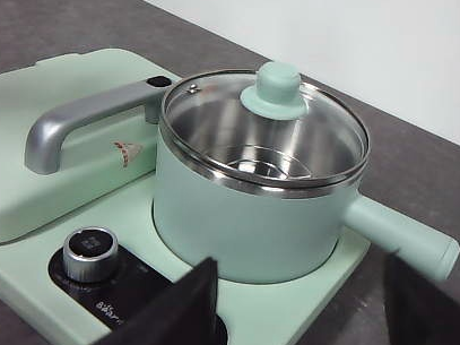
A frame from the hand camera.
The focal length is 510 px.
From the viewpoint of someone facing the lens, which side is the knob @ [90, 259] on when compared to the lid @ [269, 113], left or right?
right

Which way, right or left in the camera view, would the lid need to slide to close the horizontal gap with the knob?
left

If the photo were read like a map with north at the top, which of the knob or the lid would be further north?
the lid

